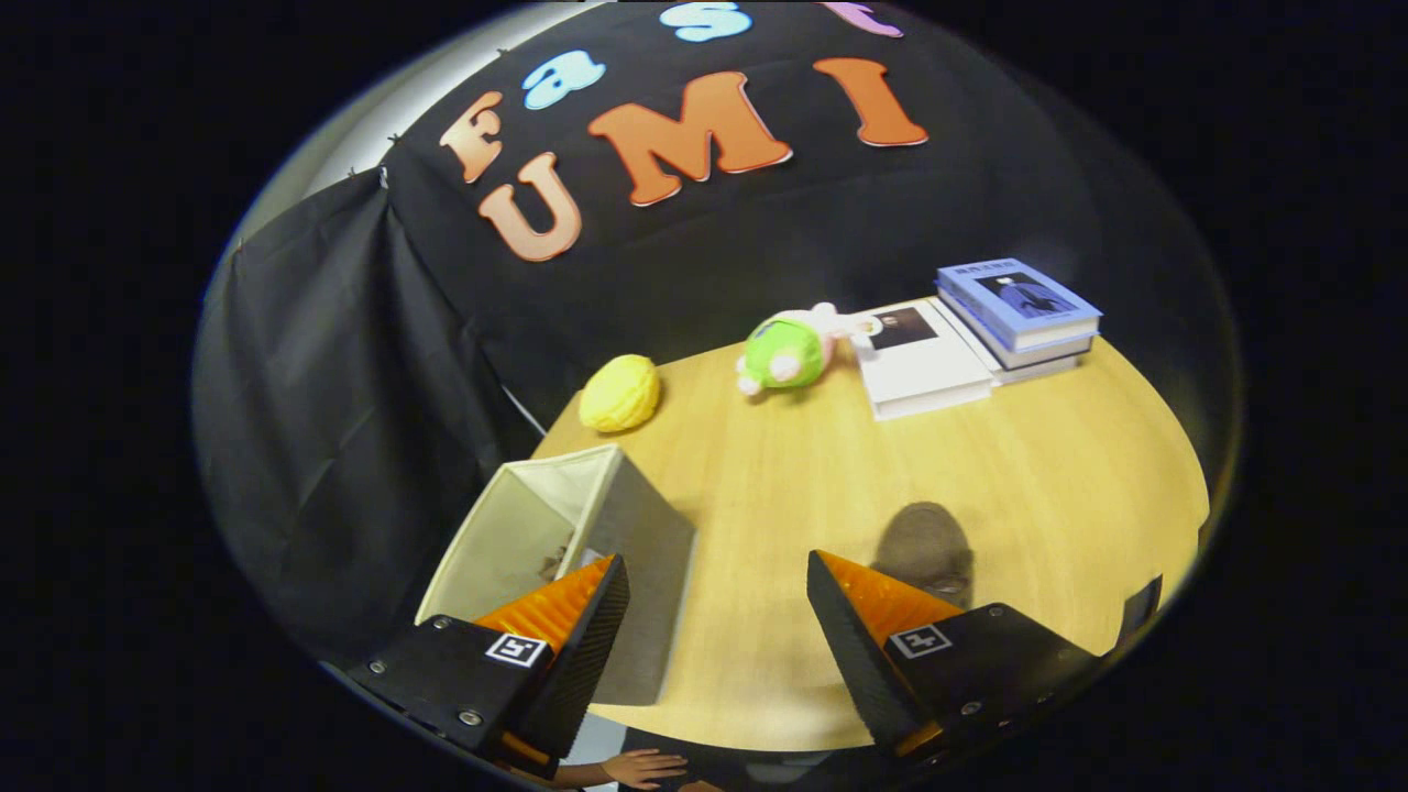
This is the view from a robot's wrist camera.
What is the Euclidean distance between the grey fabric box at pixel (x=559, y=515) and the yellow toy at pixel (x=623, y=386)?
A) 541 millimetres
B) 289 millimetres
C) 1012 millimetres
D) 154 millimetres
B
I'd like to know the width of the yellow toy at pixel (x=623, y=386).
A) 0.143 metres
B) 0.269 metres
A
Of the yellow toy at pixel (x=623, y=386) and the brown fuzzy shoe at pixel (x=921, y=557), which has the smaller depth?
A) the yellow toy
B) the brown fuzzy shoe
B
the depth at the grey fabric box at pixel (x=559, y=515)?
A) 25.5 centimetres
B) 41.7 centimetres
B
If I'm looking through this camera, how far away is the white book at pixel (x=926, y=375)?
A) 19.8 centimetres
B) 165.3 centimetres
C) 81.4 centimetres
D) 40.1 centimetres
D
